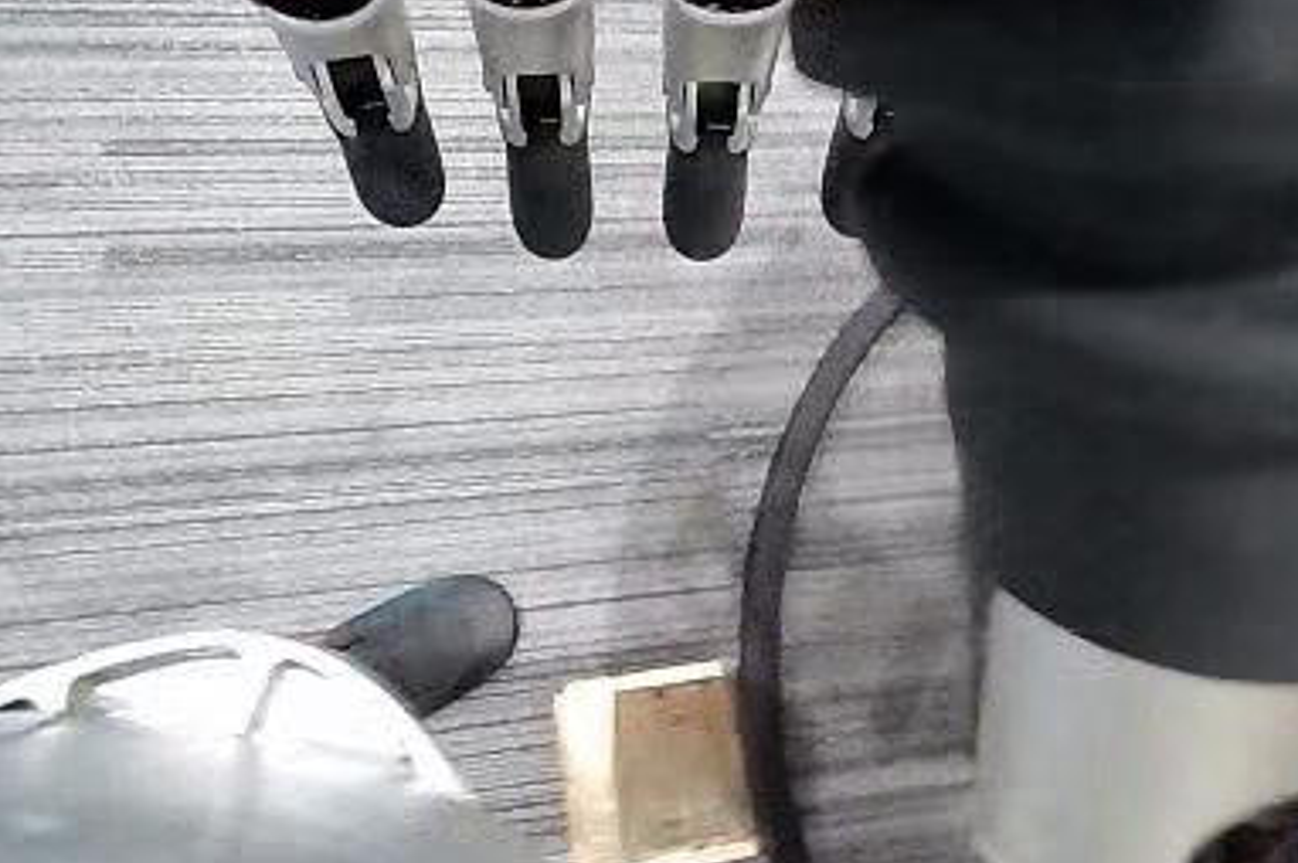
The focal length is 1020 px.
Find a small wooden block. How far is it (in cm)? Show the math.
Location: (647, 735)
Edge pixels: (570, 786), (737, 758)
Span in pixels = √((737 − 570)² + (786 − 758)²) = 169 px
Actual span ≈ 9.9 cm
Depth = focal length × actual span / span in pixels = 1020 × 9.9 / 169 = 59.8 cm
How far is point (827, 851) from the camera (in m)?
0.60
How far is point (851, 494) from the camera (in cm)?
64.7
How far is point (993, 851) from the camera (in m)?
0.09
